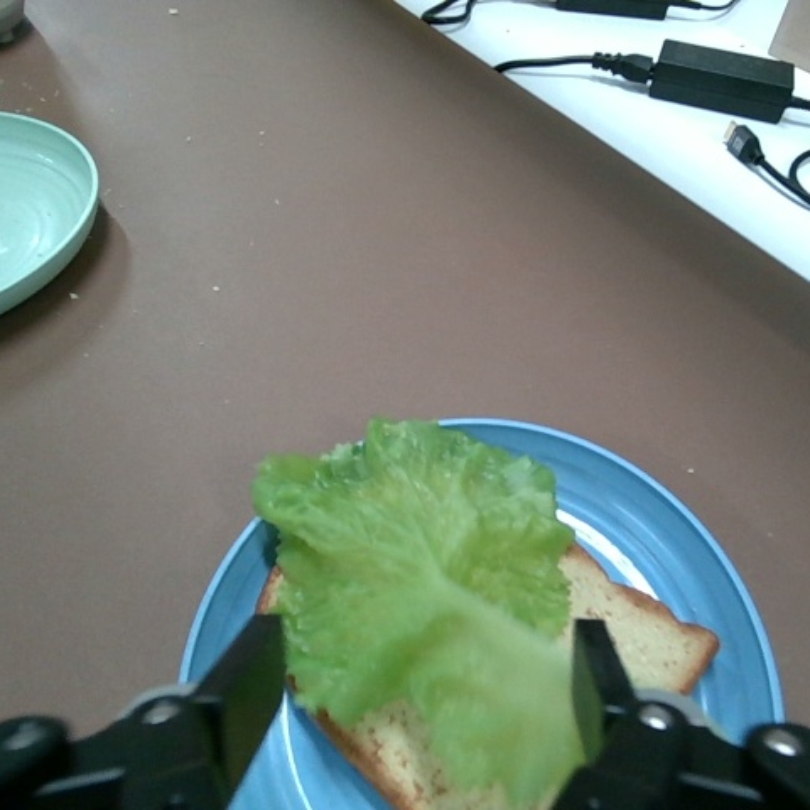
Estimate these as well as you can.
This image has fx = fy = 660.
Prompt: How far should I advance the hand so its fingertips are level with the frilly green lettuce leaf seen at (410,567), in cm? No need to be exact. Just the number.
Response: 5

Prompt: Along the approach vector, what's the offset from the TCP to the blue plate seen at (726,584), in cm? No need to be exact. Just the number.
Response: 7

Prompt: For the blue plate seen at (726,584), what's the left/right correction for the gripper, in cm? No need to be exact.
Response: right by 10

